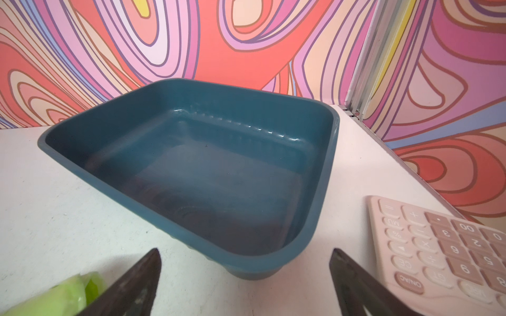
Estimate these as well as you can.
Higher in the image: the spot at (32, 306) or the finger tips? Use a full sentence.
The finger tips are higher in the image.
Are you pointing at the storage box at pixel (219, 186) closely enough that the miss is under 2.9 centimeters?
No
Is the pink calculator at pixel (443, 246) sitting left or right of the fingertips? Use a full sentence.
From the hand's current position, the pink calculator at pixel (443, 246) is to the right.
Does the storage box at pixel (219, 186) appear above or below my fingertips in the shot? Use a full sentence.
In the shot, the storage box at pixel (219, 186) is above the fingertips.
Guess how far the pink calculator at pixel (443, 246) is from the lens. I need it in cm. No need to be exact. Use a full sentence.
The pink calculator at pixel (443, 246) is at a depth of 16 centimeters.
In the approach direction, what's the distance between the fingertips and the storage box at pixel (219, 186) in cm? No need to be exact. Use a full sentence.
The fingertips would draw level with the storage box at pixel (219, 186) after a forward move of 14 centimeters.
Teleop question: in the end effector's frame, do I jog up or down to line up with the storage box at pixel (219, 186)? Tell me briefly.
It's down in the gripper's frame.
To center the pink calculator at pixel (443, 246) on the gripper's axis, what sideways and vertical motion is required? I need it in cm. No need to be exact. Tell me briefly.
Shift 18 centimeters right and 5 centimeters down.
